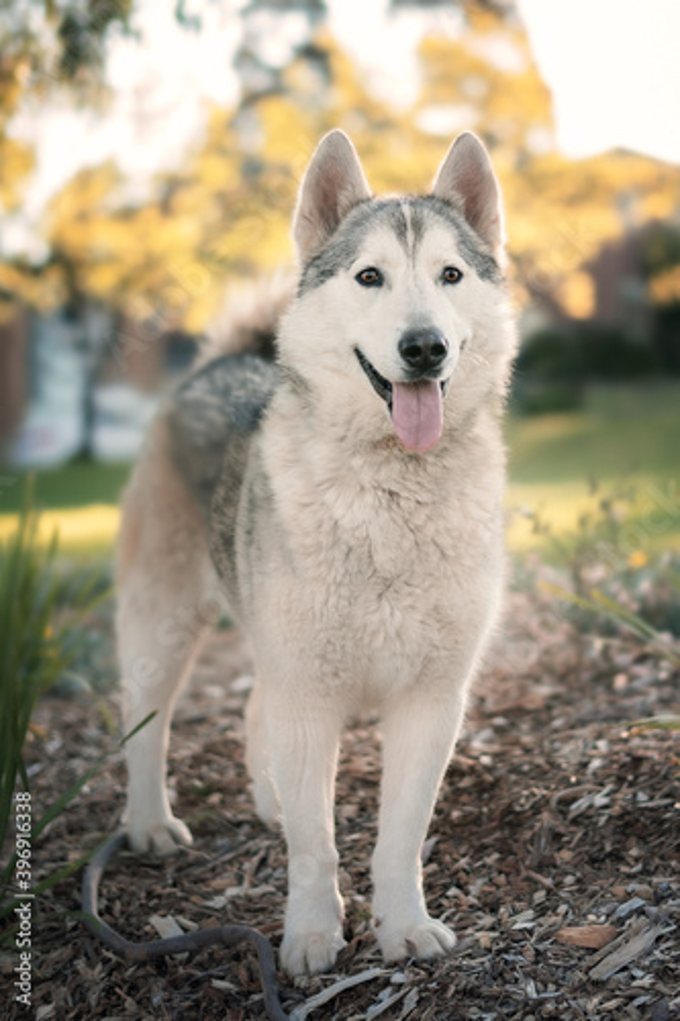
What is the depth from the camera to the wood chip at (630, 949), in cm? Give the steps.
Edge pixels: (591, 979), (662, 928)
Physical size across the view ≈ 20.7 cm
Size in pixels = √((662 - 591)² + (979 - 928)²) = 87 px
Focal length ≈ 1070 px
Depth = focal length × physical size / size in pixels = 1070 × 20.7 / 87 = 254.6 cm
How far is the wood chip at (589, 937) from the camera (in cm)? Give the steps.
Edge pixels: (555, 935), (616, 935)
Physical size across the view ≈ 15.1 cm
Size in pixels = 616 - 555 = 61 px
Depth = focal length × physical size / size in pixels = 1070 × 15.1 / 61 = 264.9 cm
